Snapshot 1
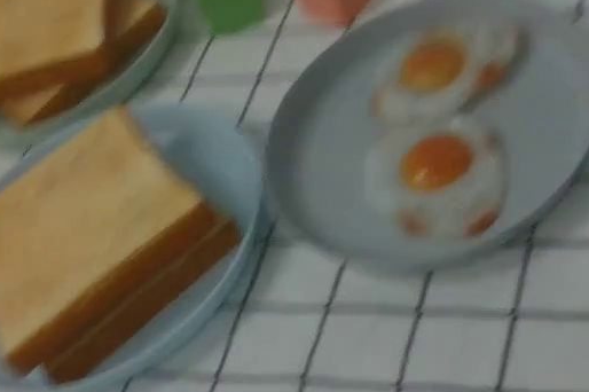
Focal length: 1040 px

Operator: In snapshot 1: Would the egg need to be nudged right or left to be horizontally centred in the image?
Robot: Left
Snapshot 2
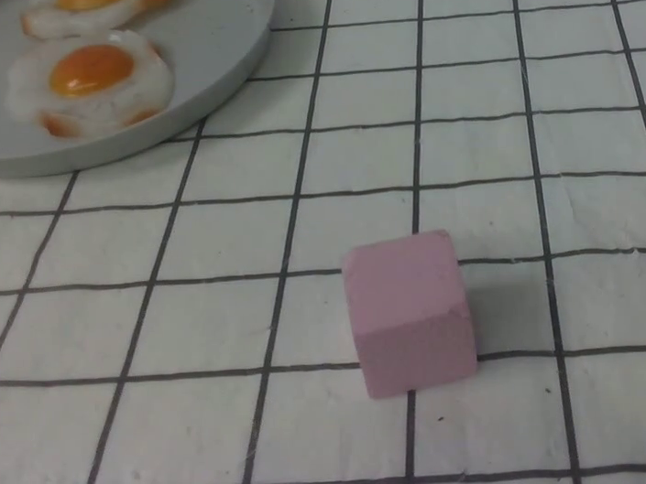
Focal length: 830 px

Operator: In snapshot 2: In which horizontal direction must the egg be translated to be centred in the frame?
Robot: Right
